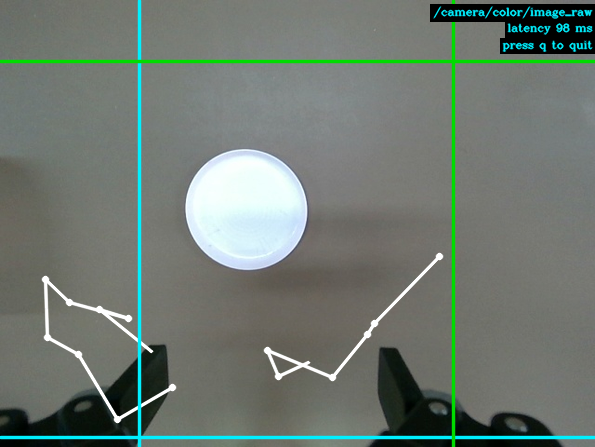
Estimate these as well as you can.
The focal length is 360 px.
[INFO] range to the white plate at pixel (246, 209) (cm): 55.1
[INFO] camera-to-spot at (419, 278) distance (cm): 57.2
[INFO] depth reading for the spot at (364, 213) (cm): 55.6
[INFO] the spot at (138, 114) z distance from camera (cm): 53.3
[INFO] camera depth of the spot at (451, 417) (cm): 10.0
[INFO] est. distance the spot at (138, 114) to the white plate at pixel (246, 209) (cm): 21.5
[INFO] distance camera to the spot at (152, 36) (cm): 51.4
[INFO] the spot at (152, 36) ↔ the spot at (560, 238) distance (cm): 68.6
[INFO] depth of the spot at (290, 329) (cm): 58.9
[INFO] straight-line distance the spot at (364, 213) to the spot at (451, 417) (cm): 46.5
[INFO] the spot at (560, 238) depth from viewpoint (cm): 55.8
